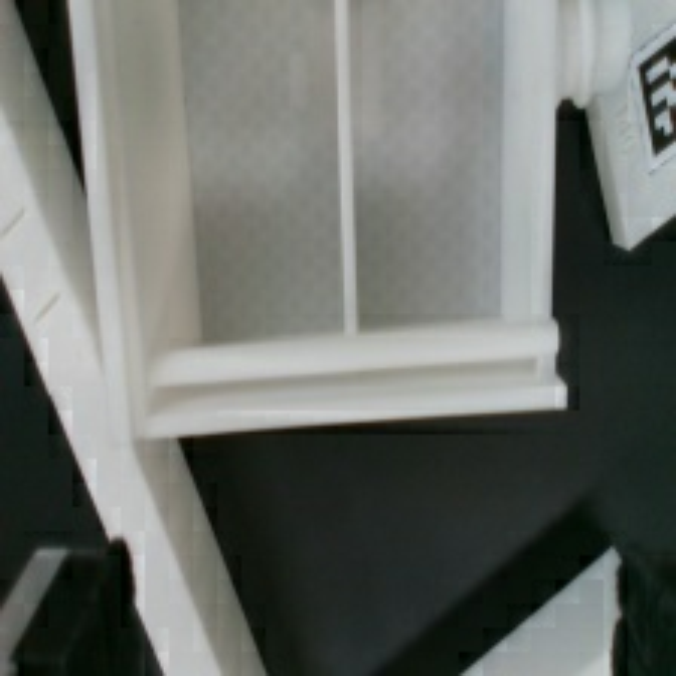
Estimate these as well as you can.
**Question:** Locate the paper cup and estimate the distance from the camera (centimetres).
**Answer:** No paper cup in view

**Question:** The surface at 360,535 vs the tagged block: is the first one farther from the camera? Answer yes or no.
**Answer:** Yes

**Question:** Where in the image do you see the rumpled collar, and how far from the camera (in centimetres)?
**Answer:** Not in frame

